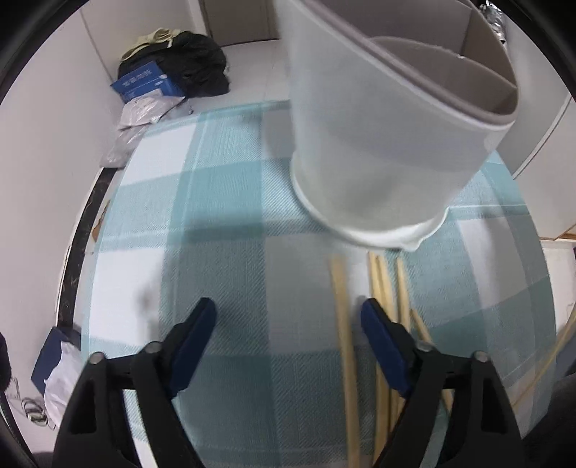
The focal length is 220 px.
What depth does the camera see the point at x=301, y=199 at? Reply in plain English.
From the viewpoint of this photo, the point at x=301, y=199 is 13.9 cm away.
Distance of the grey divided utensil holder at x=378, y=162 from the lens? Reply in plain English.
Seen from the camera, the grey divided utensil holder at x=378, y=162 lies at a depth of 7.2 cm.
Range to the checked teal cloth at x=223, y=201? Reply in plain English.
The image puts the checked teal cloth at x=223, y=201 at a depth of 15.3 cm.
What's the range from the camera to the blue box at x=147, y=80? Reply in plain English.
The camera's distance to the blue box at x=147, y=80 comes out to 67.4 cm.
